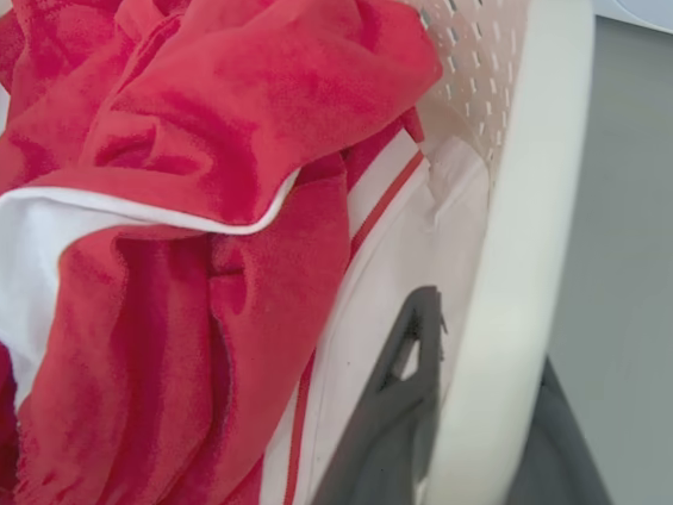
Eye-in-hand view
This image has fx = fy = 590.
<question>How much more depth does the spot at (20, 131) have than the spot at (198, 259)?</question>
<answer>0.036 meters</answer>
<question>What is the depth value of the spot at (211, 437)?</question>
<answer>0.183 meters</answer>
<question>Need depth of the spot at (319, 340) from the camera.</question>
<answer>0.178 meters</answer>
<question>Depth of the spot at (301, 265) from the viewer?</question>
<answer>0.167 meters</answer>
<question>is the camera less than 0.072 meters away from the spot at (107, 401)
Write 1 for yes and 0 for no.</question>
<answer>0</answer>
